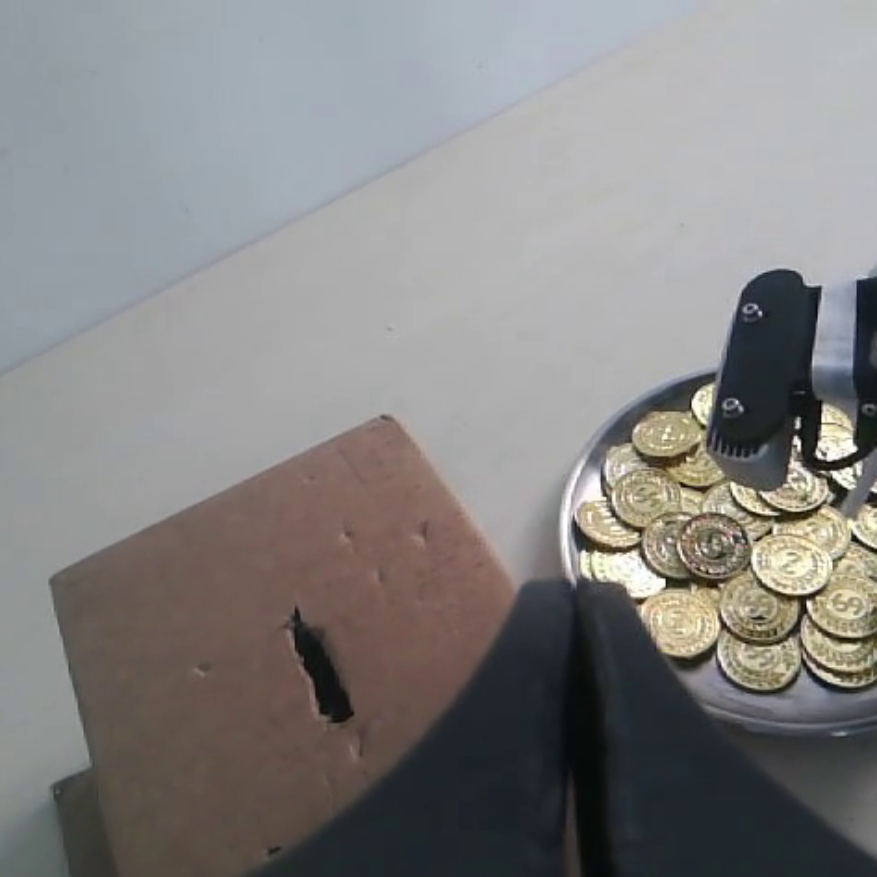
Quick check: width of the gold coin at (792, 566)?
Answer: The gold coin at (792, 566): about 3.4 cm.
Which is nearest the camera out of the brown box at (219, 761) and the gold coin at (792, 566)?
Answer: The brown box is the nearer one.
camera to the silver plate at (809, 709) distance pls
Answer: 36.5 cm.
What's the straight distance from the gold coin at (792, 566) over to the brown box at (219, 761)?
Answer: 24.9 cm
